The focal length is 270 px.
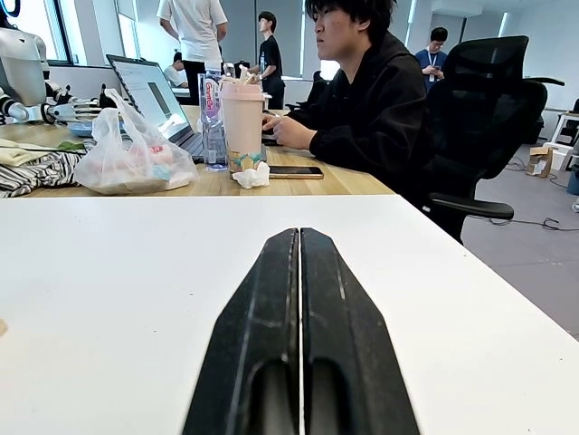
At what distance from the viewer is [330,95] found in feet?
2.968

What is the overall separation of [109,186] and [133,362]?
0.373m

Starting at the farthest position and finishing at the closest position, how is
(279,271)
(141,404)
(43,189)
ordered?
(43,189), (141,404), (279,271)

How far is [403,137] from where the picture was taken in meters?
0.664

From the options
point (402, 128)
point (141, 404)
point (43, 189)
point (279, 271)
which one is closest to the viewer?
point (279, 271)

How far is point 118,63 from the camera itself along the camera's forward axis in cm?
61.2

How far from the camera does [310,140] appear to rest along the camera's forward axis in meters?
0.759

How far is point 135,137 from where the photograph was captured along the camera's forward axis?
496 millimetres

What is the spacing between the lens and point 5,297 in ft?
0.767

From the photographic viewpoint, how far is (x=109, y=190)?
18.52 inches

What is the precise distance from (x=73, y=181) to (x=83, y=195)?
5.4 centimetres

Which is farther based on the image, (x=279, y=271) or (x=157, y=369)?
(x=157, y=369)

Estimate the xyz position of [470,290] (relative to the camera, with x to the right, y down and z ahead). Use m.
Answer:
(0.184, 0.067, 0.289)

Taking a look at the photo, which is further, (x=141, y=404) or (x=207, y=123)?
(x=207, y=123)

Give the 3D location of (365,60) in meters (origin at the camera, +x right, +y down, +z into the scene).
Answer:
(0.199, -0.472, 0.783)

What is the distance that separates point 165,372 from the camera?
18.6 centimetres

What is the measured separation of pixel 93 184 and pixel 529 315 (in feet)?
2.010

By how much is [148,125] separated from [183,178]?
0.122m

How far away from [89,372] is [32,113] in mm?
1193

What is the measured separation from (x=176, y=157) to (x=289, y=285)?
54.8 centimetres

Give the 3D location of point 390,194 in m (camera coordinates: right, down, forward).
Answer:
(0.193, -0.065, 0.556)

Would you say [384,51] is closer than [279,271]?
No

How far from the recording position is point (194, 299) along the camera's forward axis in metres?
0.248
